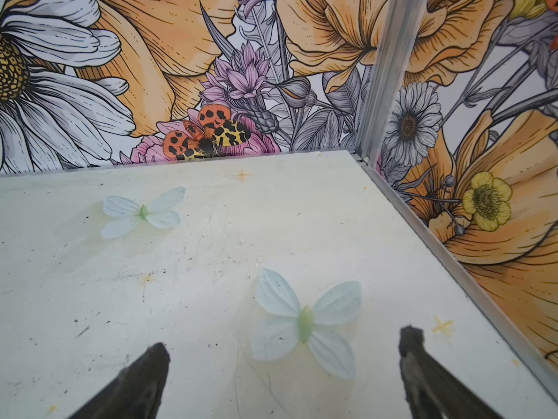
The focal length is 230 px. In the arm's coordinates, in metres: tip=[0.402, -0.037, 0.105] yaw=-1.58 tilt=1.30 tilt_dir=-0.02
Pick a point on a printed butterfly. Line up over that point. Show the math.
Printed butterfly: pixel (196, 141)
Where the gripper would land: (278, 412)
Gap right in the picture ~ -0.148 m
Gap up in the picture ~ 0.363 m
Picture right, in the arm's axes = (cos(yaw), sin(yaw)) = (cos(-1.58), sin(-1.58)) = (-0.009, -1.000)
Picture up, in the arm's axes = (-sin(yaw), cos(yaw)) = (1.000, -0.009)
Move = gap right * picture right + gap up * picture up = -0.148 * (-0.009, -1.000) + 0.363 * (1.000, -0.009) = (0.364, 0.145) m
New position = tip + move = (0.402, -0.037) + (0.364, 0.145) = (0.766, 0.108) m
Distance to move = sqrt(0.364**2 + 0.145**2) = 0.392 m
Lined up before moving (within 0.02 m)? 0.392 >= 0.02, so no
